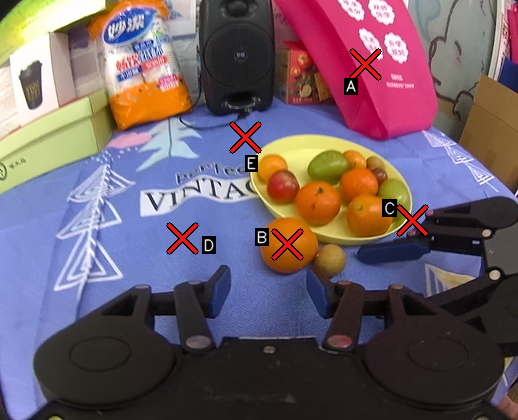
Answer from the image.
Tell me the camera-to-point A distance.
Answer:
0.347 m
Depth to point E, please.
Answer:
0.355 m
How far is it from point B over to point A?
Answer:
0.373 m
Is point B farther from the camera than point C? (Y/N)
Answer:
N
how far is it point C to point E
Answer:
0.261 m
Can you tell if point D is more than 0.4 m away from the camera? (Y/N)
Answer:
N
